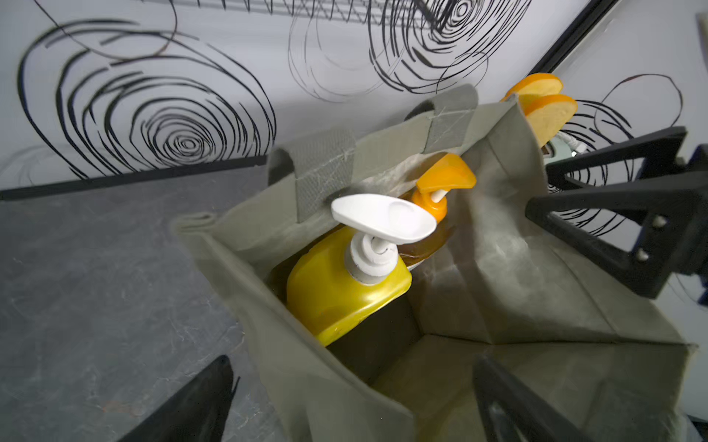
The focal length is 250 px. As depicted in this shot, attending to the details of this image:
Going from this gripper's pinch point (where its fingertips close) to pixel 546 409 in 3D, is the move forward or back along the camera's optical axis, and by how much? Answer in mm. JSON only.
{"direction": "back", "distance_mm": 29}

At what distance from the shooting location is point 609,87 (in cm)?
50.3

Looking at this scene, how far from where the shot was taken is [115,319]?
0.311 meters

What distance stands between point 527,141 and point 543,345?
17.5cm

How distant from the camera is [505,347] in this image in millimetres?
254

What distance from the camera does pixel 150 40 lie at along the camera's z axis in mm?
301

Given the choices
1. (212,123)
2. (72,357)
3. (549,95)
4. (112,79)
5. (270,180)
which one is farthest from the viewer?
(212,123)

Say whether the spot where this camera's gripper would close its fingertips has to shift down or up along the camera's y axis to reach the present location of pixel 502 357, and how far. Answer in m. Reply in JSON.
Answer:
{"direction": "down", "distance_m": 0.074}

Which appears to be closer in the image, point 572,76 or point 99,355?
point 99,355

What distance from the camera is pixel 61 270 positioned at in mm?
320

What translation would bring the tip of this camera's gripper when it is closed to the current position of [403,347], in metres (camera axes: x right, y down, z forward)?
(0.077, 0.125, 0.276)

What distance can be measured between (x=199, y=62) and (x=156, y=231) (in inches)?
9.22

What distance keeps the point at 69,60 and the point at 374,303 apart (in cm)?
43.2

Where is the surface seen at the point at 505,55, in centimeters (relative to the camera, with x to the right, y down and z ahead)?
(32.9, -33.6, 52.7)

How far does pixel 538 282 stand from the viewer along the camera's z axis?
0.216 metres

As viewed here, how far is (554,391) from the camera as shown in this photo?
18.2 cm

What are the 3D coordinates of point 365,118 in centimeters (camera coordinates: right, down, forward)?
(2.9, -21.0, 53.2)

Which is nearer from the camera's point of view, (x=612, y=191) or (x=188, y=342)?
(x=612, y=191)

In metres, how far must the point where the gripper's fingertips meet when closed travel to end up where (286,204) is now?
0.069

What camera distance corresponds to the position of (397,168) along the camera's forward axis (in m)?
0.169

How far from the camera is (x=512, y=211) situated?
21.5cm

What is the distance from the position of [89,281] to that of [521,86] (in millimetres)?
642

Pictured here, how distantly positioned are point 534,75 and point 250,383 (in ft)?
1.825

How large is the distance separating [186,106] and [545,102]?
51.5cm

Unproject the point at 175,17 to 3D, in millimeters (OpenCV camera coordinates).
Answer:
(-208, -229, 292)

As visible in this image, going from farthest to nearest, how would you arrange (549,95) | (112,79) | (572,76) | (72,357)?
(572,76)
(549,95)
(112,79)
(72,357)

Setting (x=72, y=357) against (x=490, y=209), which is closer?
(x=490, y=209)
